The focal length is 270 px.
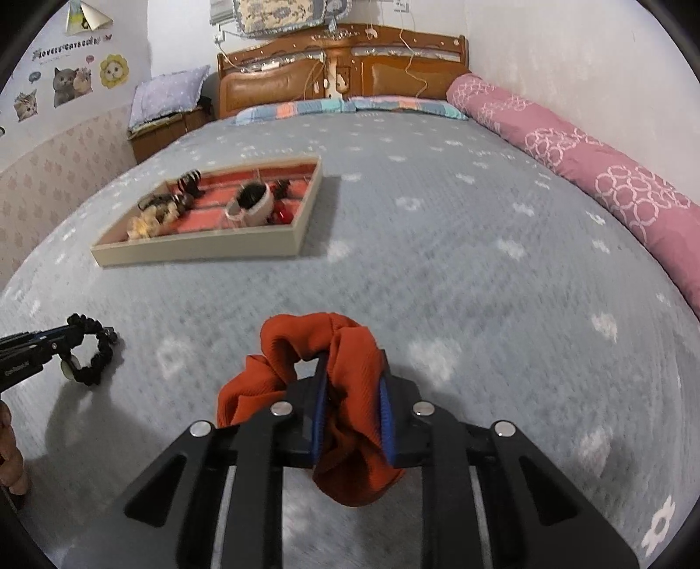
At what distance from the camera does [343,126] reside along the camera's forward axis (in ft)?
2.803

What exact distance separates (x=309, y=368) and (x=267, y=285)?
0.357ft

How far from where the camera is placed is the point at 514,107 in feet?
2.737

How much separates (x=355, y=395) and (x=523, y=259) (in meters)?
0.253

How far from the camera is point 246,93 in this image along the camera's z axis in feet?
4.630

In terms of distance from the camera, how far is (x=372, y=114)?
44.10 inches

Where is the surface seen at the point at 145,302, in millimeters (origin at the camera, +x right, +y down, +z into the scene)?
(-214, 16, 221)

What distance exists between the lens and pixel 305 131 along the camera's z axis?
0.813 metres

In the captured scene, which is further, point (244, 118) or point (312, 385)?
point (244, 118)

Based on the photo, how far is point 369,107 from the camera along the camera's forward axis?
1208 mm

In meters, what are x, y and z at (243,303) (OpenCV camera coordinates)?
(-0.092, 0.014, 0.220)

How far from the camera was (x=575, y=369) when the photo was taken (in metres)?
0.145

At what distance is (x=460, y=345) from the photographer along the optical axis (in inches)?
7.03

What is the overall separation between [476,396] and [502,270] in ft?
0.464

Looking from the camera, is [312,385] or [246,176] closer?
[312,385]

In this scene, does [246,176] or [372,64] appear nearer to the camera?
[246,176]

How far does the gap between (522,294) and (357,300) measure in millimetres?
151

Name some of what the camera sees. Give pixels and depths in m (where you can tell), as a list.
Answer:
- orange scrunchie (315, 337): 0.110 m
- long pink bolster (591, 166)
- striped pillow (350, 107): 1.195 m
- wooden headboard (341, 75): 1.371 m
- cushion (169, 110): 1.241 m
